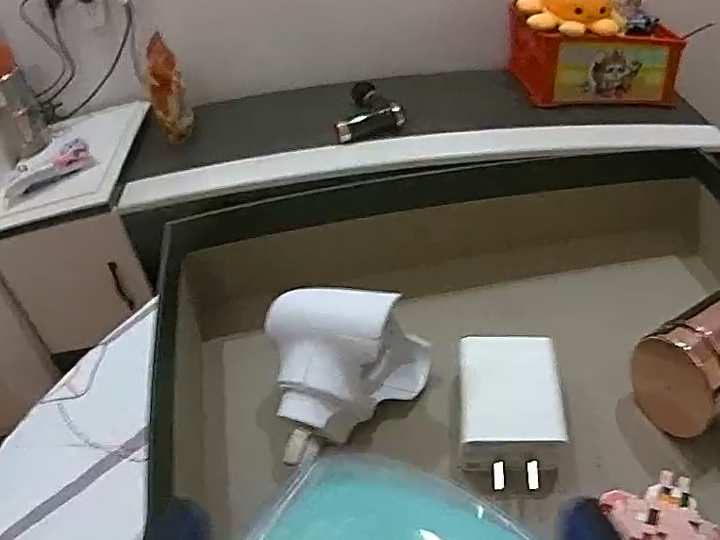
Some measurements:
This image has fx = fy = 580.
Suppose I mirror this picture across its vertical axis. Would the white charger-like block seen at <514, 428> then appear on the left or right?
A. left
B. right
A
Suppose someone stood far beyond both objects, looking straight back toward the camera. Which would be nearer to them, the white charger-like block seen at <514, 428> or the orange plush?
A. the orange plush
B. the white charger-like block
A
Which way should the camera turn, left or right, for the orange plush to leave the frame before whatever is at the centre of the current view does?
A. left
B. right
A
Would the orange plush lead if the copper cylinder seen at <687, 367> and the orange plush got reeled in toward the camera together?
A. no
B. yes
A
Where should a robot be, right or left of the orange plush, to pull it away from the side edge of the picture it's nearest?
A. right
B. left
B
If a gripper is opened to exactly fit the white charger-like block seen at <514, 428> and then used on the orange plush, would the opening be too wide or too narrow?
A. too narrow
B. too wide
A
